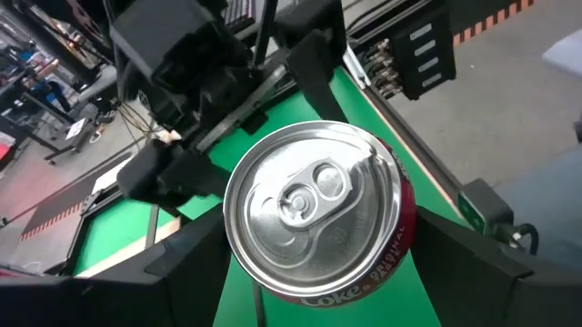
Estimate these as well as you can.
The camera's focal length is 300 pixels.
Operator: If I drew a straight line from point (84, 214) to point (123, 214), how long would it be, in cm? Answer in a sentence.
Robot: Point (84, 214) and point (123, 214) are 15.9 cm apart.
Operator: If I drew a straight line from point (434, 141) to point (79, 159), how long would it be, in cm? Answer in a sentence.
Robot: Point (434, 141) and point (79, 159) are 393.0 cm apart.
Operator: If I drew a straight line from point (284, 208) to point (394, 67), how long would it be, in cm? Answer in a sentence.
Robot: Point (284, 208) and point (394, 67) are 66.4 cm apart.
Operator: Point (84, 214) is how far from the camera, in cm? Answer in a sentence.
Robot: Measured from the camera, point (84, 214) is 74.9 cm away.
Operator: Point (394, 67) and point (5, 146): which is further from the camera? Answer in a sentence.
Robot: Comparing how far point (394, 67) and point (5, 146) are from the camera, the farther is point (5, 146).
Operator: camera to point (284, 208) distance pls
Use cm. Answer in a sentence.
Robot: Point (284, 208) lies at roughly 8.4 cm from the camera.
